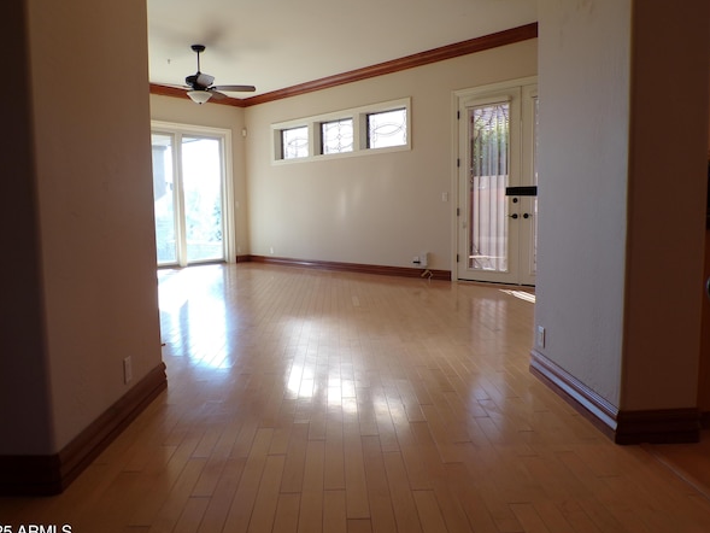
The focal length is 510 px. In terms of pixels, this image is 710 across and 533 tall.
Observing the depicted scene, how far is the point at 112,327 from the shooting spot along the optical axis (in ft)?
7.62

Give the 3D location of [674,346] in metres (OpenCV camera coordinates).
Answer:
(1.37, 0.34, 2.15)

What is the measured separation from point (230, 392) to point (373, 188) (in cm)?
581

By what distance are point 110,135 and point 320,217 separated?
6.84 m

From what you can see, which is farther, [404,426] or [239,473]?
[404,426]

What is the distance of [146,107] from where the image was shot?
2.86 m

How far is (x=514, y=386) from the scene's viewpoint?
295 centimetres

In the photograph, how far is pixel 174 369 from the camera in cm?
338

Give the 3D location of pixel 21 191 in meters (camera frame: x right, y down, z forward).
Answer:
(-1.14, -0.26, 1.75)

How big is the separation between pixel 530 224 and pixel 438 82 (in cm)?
250

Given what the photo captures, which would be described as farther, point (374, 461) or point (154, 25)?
point (154, 25)

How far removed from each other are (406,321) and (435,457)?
8.98 ft

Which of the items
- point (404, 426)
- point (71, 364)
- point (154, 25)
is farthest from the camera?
point (154, 25)

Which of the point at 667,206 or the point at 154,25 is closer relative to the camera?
the point at 667,206

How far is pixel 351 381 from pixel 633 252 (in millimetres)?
1710

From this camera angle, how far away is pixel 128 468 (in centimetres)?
202

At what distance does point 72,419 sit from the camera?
1963 millimetres

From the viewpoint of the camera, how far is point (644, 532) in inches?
61.9

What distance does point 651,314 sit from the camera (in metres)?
2.14

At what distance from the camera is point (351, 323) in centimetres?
474

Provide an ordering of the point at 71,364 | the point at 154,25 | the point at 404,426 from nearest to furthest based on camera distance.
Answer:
1. the point at 71,364
2. the point at 404,426
3. the point at 154,25

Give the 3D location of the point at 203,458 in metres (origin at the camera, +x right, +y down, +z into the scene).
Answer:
(-0.63, 0.80, 2.11)

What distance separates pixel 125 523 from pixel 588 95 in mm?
2607
